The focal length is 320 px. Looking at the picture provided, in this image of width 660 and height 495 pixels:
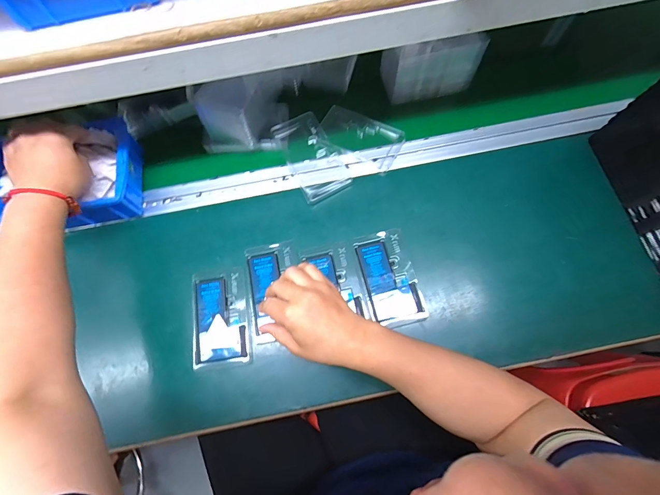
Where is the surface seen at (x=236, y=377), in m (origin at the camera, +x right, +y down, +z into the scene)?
(-0.117, 0.163, 0.403)

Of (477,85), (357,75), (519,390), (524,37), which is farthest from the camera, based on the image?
(477,85)

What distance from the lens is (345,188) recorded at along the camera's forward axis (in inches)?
18.48

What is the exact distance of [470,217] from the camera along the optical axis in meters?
0.46

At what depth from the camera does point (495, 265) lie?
0.45 m

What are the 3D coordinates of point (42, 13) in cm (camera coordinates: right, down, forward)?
(-24.0, -19.5, 26.9)

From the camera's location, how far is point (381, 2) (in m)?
0.29

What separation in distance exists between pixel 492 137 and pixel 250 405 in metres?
0.55

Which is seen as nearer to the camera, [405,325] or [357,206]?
[405,325]

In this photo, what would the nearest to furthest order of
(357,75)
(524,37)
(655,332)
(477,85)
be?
(655,332) → (357,75) → (524,37) → (477,85)

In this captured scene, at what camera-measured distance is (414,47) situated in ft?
1.47

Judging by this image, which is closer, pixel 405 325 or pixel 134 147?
pixel 405 325

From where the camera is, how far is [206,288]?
43.1 cm

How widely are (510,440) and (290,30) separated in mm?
457

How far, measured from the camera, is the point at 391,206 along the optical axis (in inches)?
18.41

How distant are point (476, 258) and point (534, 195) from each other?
0.393 ft

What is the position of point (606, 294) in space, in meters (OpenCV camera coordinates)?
(0.373, 0.064, 0.434)

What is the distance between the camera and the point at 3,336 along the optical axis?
0.27 meters

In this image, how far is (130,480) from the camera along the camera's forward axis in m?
0.88

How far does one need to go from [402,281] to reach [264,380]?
0.22 metres

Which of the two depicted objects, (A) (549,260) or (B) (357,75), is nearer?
(A) (549,260)

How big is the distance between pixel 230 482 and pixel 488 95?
124.7cm

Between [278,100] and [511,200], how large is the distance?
15.19 inches
